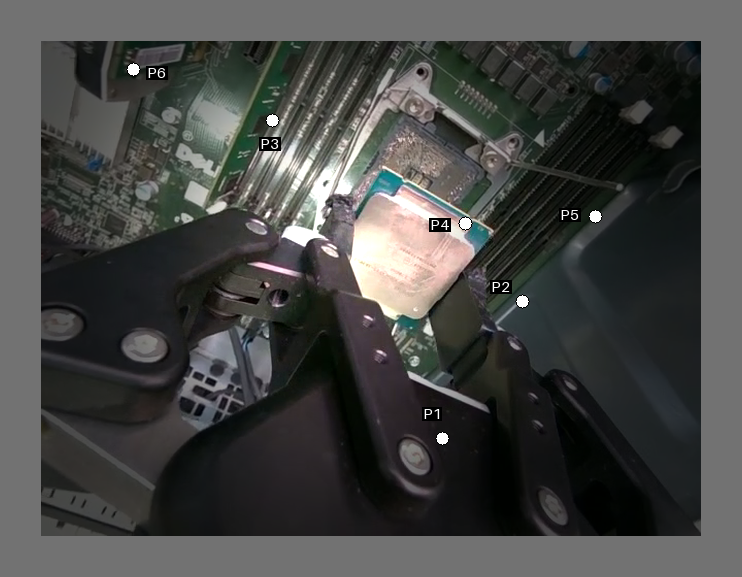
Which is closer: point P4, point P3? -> point P4
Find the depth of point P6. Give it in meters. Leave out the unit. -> 0.134
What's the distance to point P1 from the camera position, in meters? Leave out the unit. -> 0.077
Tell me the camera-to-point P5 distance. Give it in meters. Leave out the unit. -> 0.219
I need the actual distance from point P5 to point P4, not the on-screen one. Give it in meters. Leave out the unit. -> 0.119
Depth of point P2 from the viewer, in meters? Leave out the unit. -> 0.241
